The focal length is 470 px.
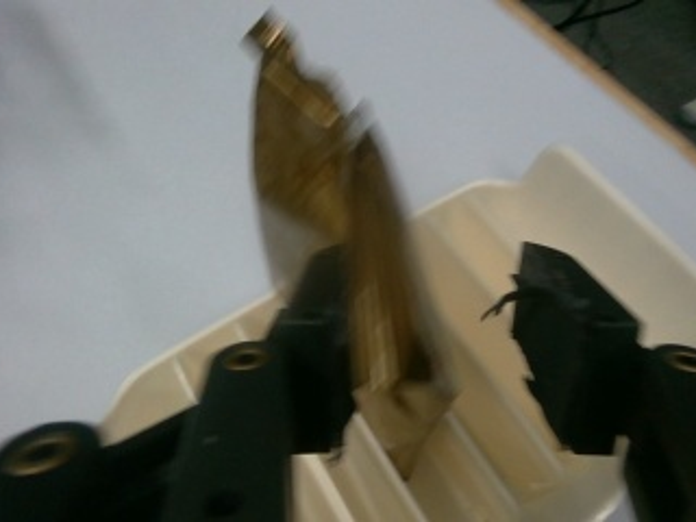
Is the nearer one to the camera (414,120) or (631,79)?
(414,120)

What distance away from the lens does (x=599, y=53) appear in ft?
4.311

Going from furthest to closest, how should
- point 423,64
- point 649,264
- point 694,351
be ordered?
point 423,64 → point 649,264 → point 694,351

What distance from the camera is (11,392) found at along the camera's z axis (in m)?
0.258

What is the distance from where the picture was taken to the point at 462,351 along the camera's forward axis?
0.684 ft

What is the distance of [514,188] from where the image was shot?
24.8cm

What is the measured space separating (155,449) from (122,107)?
0.343 metres

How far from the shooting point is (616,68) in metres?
1.282

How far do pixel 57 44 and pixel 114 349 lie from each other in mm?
263

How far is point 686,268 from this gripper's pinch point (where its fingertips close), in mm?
139

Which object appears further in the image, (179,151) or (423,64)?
(423,64)

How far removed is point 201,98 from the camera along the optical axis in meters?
0.356

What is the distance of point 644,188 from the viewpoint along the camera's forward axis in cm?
31.2

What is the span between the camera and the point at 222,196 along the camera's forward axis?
314 mm

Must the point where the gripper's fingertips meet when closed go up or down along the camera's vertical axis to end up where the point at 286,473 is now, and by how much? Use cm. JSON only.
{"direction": "down", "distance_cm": 1.6}

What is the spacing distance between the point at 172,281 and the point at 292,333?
0.233 m

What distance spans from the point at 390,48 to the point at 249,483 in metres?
0.387

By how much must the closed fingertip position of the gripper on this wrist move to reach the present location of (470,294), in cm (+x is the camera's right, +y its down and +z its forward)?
(3.8, 0.9, 10.3)

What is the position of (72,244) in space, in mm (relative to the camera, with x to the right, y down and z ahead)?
(-164, -10, 299)

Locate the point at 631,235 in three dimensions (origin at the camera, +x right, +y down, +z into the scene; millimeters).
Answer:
(125, -11, 197)

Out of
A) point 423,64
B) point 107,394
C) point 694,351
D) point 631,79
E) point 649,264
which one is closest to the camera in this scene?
point 694,351

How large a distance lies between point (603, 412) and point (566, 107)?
337 millimetres

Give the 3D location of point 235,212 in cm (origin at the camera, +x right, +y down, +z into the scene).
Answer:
(-7.0, -3.1, 30.8)

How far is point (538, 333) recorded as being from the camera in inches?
3.29

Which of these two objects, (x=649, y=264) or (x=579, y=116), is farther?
(x=579, y=116)

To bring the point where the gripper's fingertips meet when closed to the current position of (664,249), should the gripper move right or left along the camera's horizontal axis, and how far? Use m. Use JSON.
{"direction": "right", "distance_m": 0.114}
